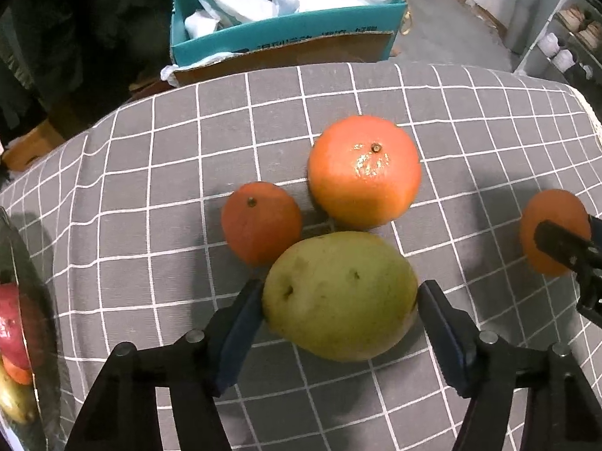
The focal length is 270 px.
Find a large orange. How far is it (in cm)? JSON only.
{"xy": [364, 170], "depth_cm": 13.0}
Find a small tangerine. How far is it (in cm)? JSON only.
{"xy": [261, 220], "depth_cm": 12.5}
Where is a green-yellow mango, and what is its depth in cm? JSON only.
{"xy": [339, 295], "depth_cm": 8.6}
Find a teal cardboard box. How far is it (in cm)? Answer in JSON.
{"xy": [289, 31], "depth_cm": 29.2}
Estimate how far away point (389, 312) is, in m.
0.089
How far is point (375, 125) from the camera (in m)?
0.138
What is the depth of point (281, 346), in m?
0.139
